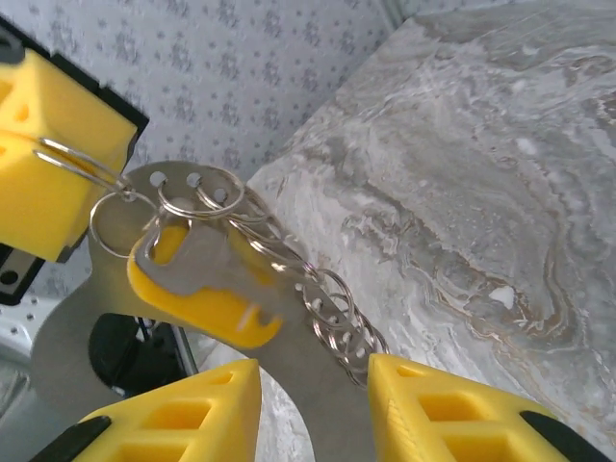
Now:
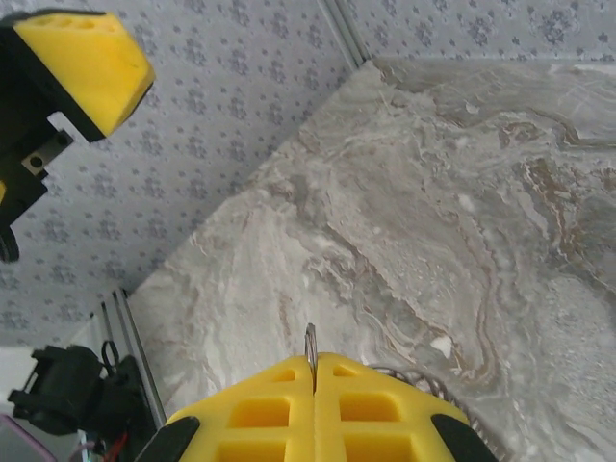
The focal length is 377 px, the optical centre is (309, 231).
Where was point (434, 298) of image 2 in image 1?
[491, 248]
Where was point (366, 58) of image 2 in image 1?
[406, 17]
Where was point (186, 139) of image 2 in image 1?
[220, 105]
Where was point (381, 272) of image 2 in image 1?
[429, 225]
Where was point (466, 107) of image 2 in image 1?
[522, 49]
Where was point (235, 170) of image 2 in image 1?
[269, 140]
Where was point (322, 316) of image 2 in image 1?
[364, 272]
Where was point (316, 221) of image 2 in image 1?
[355, 180]
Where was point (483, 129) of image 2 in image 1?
[544, 69]
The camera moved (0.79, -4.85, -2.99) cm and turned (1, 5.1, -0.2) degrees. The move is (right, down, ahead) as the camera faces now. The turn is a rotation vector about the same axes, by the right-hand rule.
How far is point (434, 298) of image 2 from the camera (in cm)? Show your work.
Match in image 1: (491, 248)
Lens distortion: small
Corrected for the turn = (491, 248) rotated by (-1, -5.1, 0.2) degrees = (451, 254)
Parallax in y = 254 − 298 = -44 px
Pixels from centre = 254 − 231 = 23 px
Depth = (focal length × move down − pixels from centre × move ahead) / parallax = (377 × (-4.85) − 23 × (-2.99)) / (-44) = (-1828.45 − (-68.77)) / (-44) = -1759.68 / (-44) = 40.0 cm
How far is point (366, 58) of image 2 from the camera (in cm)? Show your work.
Match in image 1: (406, 17)
Lens distortion: small
Corrected for the turn = (406, 17) rotated by (-1, -5.1, 0.2) degrees = (371, 30)
Parallax in y = 30 − 58 = -28 px
Pixels from centre = 30 − 231 = -201 px
Depth = (focal length × move down − pixels from centre × move ahead) / parallax = (377 × (-4.85) − (-201) × (-2.99)) / (-28) = (-1828.45 − 600.99) / (-28) = -2429.44 / (-28) = 86.8 cm
